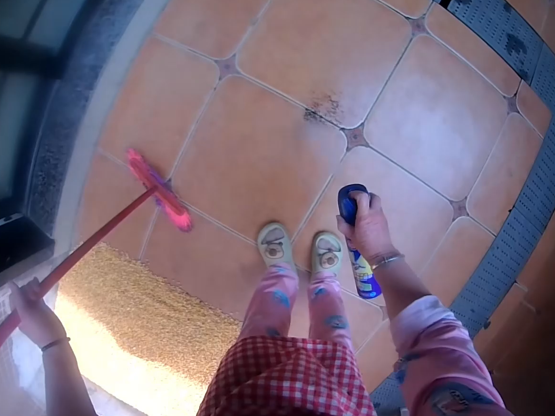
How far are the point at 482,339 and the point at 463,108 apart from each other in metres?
1.13

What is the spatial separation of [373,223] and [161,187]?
2.557 feet

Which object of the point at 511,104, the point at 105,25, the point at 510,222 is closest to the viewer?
the point at 105,25

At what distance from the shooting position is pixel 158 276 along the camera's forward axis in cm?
113.1

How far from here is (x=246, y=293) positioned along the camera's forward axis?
3.714 ft

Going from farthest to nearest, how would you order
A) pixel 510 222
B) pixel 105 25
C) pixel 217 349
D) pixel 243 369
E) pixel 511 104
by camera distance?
1. pixel 217 349
2. pixel 510 222
3. pixel 511 104
4. pixel 105 25
5. pixel 243 369

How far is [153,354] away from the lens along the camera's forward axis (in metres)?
1.25

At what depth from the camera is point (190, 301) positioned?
113.9 centimetres

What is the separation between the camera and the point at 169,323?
116.2cm

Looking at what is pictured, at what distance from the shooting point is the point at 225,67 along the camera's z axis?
0.93m

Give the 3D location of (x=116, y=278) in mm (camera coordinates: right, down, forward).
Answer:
(-725, 317, 1145)

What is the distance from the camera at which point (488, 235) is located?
97.4cm

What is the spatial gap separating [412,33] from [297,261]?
0.94 m

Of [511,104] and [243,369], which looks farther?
[511,104]

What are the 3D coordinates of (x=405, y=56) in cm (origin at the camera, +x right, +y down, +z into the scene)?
(43.8, -52.9, 85.5)

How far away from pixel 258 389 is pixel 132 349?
1.11 m

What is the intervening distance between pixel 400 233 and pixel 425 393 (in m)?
0.84

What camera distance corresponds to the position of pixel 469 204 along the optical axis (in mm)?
964

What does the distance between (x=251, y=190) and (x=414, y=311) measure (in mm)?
765

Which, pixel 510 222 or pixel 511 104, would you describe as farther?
pixel 510 222

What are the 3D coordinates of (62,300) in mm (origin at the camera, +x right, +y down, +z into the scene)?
(-1174, 504, 1213)

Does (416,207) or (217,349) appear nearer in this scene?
(416,207)

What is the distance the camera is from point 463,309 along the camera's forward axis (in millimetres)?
1079
